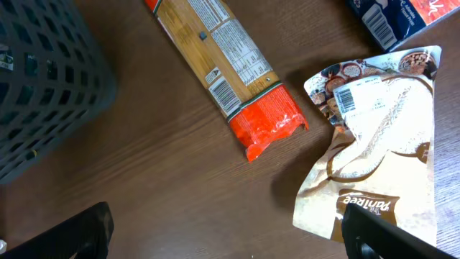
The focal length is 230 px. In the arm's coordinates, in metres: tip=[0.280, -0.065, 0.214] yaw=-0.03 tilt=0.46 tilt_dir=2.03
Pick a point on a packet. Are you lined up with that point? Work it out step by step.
Packet: pixel (238, 78)
Spot straight below the gripper: (267, 151)
Offset right in the picture ≈ -0.033 m
Offset up in the picture ≈ 0.091 m
Picture right, in the arm's axes = (cos(yaw), sin(yaw)) = (cos(-0.03), sin(-0.03)) = (1.000, -0.030)
Picture up, in the arm's axes = (-sin(yaw), cos(yaw)) = (0.030, 1.000)
Move = offset right × picture right + offset up × picture up = -0.033 × (1.000, -0.030) + 0.091 × (0.030, 1.000) = (-0.030, 0.092) m
Target = tip + move = (0.280, -0.065) + (-0.030, 0.092) = (0.250, 0.027) m
Length of the move = √((-0.030)² + 0.092²) = 0.097 m
Lined up (within 0.02 m)? 0.097 ≥ 0.02, so no
